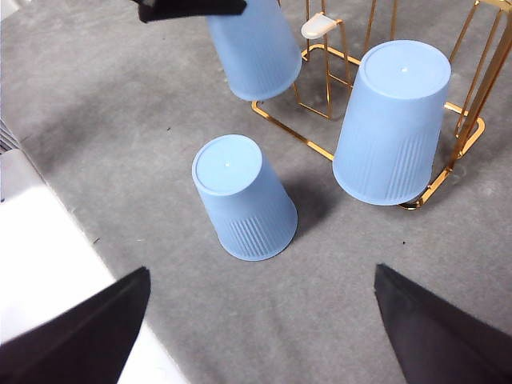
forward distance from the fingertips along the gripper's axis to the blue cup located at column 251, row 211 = 15.2 cm
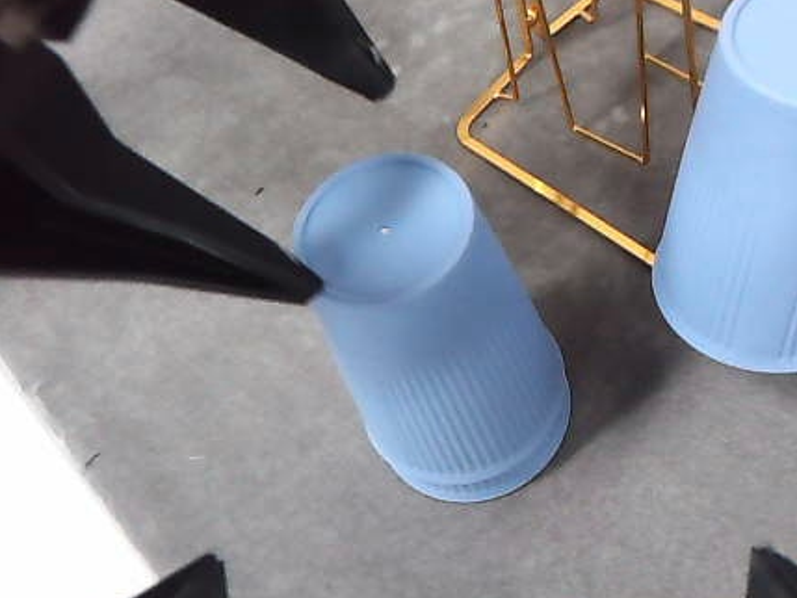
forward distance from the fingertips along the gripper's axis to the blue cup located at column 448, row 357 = 14.0 cm
